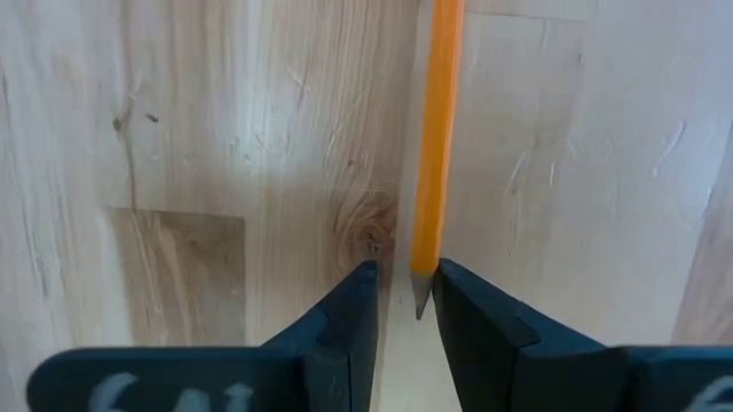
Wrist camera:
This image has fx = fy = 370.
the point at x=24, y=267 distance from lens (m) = 0.108
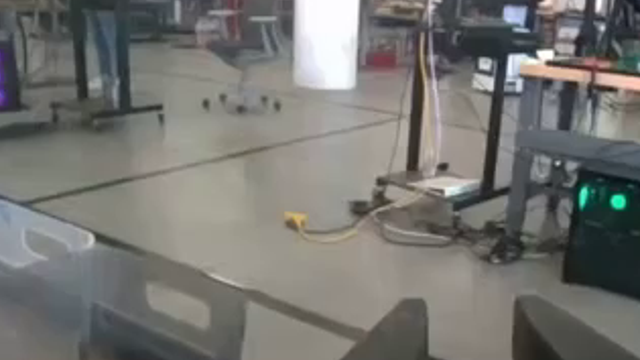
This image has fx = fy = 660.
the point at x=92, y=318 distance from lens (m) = 0.434
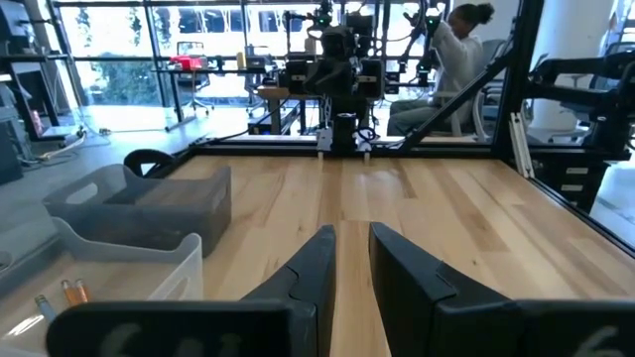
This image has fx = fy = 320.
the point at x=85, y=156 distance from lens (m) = 3.401
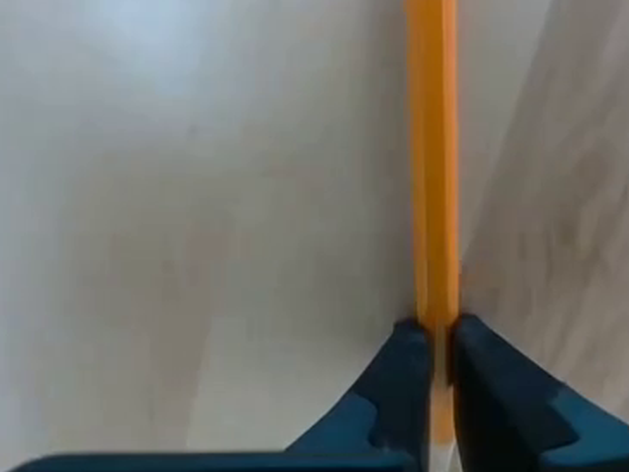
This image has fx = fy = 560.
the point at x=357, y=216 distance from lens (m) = 0.098
